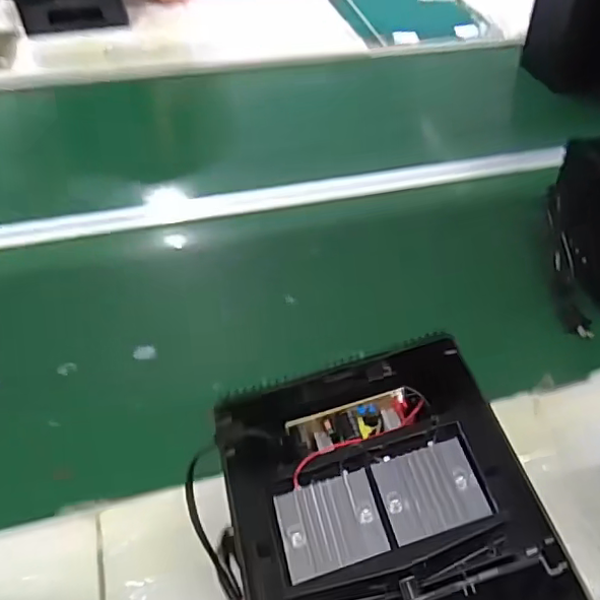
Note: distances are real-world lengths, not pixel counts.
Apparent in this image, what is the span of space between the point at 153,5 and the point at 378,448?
1255mm

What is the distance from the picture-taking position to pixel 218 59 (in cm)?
124.5

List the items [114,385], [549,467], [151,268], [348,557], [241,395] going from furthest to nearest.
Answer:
[151,268]
[114,385]
[549,467]
[241,395]
[348,557]

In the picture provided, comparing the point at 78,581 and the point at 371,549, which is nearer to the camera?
the point at 371,549

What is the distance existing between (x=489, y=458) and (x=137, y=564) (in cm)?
30.4

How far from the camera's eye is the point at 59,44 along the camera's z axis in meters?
1.26

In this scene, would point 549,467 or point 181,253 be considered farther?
point 181,253

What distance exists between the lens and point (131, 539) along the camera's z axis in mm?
513

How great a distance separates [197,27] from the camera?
1326mm

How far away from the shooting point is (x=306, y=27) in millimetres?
1296

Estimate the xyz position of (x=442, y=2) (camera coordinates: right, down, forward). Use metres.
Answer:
(0.352, -0.714, 1.468)

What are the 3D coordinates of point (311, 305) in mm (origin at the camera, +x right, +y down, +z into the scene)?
(18, 9, 775)

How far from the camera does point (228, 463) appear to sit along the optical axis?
424mm

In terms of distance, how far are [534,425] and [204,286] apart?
431 millimetres

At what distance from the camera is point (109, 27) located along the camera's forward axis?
130.1 centimetres

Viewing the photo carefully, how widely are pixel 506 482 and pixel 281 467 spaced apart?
6.52 inches

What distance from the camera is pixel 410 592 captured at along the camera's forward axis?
349mm

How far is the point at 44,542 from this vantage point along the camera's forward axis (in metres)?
0.52

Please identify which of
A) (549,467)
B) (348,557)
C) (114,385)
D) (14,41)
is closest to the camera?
(348,557)

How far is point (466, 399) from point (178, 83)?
1382mm

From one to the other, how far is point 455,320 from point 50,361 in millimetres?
469

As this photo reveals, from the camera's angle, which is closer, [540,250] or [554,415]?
[554,415]

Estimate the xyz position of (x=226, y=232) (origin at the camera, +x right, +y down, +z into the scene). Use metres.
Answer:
(-0.093, -0.086, 0.833)
